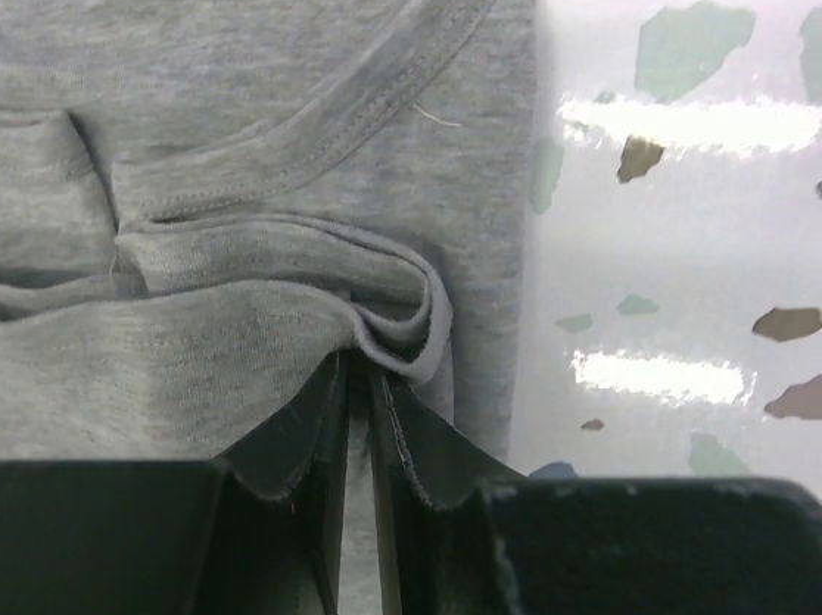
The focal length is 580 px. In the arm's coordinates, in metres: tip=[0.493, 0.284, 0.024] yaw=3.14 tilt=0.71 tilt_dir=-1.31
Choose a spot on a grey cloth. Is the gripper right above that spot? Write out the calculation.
Grey cloth: pixel (189, 166)
Where the gripper would land: (356, 366)
Offset right in the image ≈ -0.043 m
Offset up in the image ≈ 0.050 m
Image right, in the arm's axes = (cos(yaw), sin(yaw)) = (cos(3.14), sin(3.14)) = (-1.000, 0.002)
Image up, in the arm's axes = (-sin(yaw), cos(yaw)) = (-0.002, -1.000)
Move = offset right × image right + offset up × image up = -0.043 × (-1.000, 0.002) + 0.050 × (-0.002, -1.000) = (0.043, -0.050) m
New position = tip + move = (0.493, 0.284) + (0.043, -0.050) = (0.536, 0.234) m
Distance to move = √(0.043² + (-0.050)²) = 0.066 m
Lined up (within 0.02 m)? 0.066 ≥ 0.02, so no
